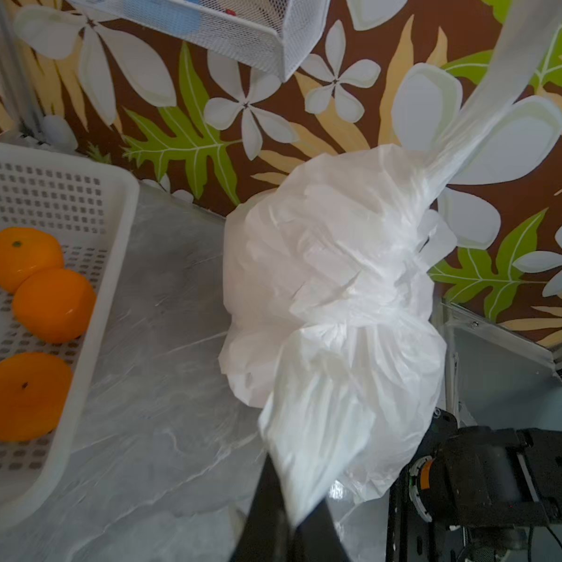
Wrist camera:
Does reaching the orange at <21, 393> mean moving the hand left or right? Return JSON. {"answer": "left"}
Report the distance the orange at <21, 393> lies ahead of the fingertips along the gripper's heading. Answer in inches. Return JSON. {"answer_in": 5.6}
